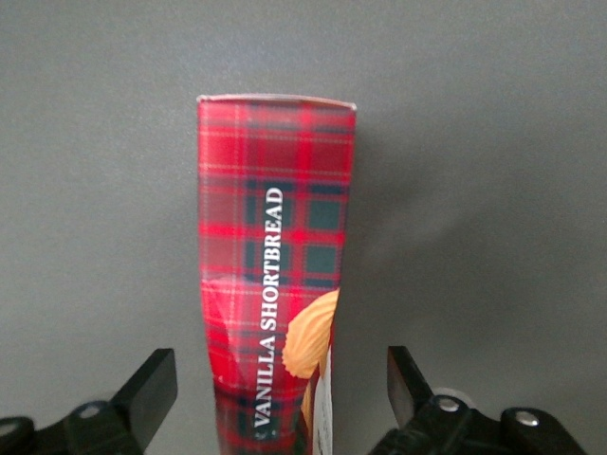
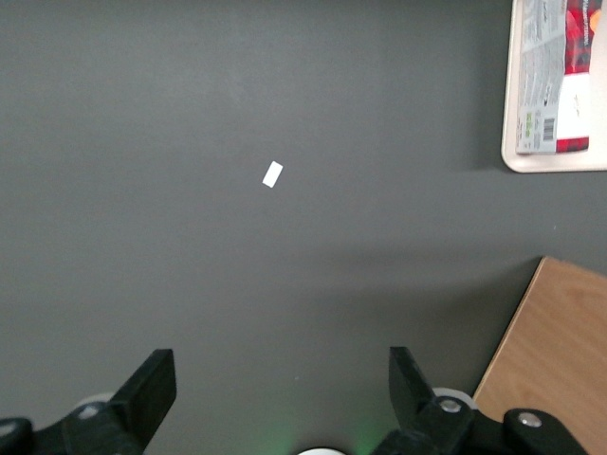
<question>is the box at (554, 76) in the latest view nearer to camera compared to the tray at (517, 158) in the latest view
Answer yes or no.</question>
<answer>yes</answer>
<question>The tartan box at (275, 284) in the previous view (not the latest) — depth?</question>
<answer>about 10.2 cm</answer>
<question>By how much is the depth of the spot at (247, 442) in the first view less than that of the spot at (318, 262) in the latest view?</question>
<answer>47.5 cm</answer>
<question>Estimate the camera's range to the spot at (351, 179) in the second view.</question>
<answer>about 56.2 cm</answer>
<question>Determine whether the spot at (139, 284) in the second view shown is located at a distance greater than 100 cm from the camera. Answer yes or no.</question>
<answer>no</answer>
